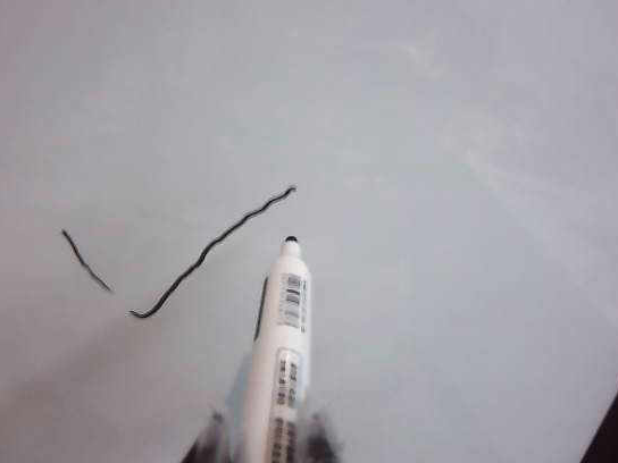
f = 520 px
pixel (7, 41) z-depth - 25.9 cm
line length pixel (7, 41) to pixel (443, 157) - 22.2 cm
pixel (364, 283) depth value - 26.5 cm
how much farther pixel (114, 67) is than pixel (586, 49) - 3.6 cm
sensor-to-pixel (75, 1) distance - 24.8 cm
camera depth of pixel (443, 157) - 24.0 cm
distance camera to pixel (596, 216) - 23.8 cm
